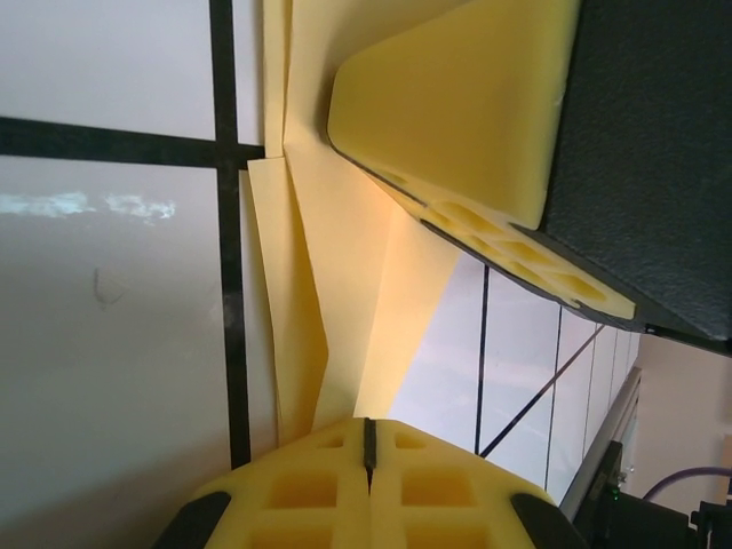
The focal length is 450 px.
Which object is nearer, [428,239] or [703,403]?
[428,239]

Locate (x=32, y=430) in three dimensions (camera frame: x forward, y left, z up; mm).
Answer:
(52, 38, -18)

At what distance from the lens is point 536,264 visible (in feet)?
0.269

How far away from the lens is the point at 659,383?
615 mm

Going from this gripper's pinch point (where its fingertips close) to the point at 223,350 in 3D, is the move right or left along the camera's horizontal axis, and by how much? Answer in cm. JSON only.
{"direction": "left", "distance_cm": 2.4}

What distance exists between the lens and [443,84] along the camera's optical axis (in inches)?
2.57

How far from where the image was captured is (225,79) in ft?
0.217

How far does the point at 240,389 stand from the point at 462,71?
2.36 inches

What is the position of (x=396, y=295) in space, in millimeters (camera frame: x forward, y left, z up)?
(109, -8, -4)

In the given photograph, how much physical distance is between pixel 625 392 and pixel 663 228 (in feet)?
1.797

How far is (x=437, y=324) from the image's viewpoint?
12.8 centimetres

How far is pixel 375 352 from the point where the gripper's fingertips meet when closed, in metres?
0.020

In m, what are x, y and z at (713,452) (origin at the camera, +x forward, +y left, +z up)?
(0.588, -0.459, -0.230)

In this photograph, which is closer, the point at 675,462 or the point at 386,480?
the point at 386,480

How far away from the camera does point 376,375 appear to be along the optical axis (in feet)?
0.349

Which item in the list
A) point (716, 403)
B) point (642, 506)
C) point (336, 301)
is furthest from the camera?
point (716, 403)

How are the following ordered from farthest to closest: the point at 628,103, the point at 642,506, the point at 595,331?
the point at 642,506 → the point at 595,331 → the point at 628,103

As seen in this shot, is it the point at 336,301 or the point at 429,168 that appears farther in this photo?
the point at 336,301

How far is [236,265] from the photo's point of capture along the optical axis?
0.234ft

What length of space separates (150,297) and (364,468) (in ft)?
0.134

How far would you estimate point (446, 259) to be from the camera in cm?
12.7

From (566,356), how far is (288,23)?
0.784 feet

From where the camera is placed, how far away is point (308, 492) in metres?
0.072

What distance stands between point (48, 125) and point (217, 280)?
0.095 ft

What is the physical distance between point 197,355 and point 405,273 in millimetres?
57

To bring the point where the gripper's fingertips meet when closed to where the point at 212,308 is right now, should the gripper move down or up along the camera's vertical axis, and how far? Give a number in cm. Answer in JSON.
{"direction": "up", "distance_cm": 2.9}

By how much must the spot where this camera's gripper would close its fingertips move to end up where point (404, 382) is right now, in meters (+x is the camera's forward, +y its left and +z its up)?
(0.023, -0.009, 0.007)
